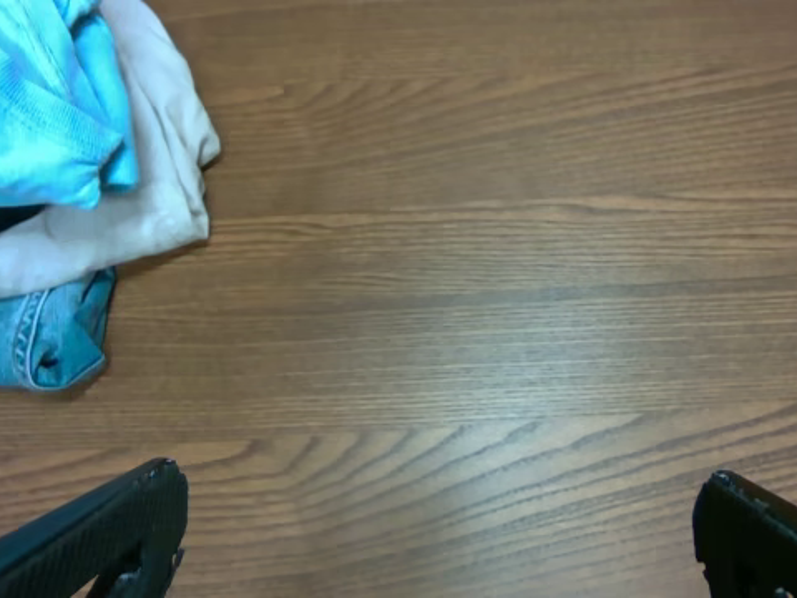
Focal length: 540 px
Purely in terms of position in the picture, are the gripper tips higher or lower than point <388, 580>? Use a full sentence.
In the picture, the gripper tips appear higher than point <388, 580>.

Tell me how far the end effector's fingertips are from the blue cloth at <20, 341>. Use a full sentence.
Measured at the fingertips, my distance to the blue cloth at <20, 341> is 34.0 cm.

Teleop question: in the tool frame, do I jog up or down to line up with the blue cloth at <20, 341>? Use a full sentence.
To aim directly at the blue cloth at <20, 341>, the end effector must shift, in its own frame, down.

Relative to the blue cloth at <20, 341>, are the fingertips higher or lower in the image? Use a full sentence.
In the image, the fingertips appear lower than the blue cloth at <20, 341>.

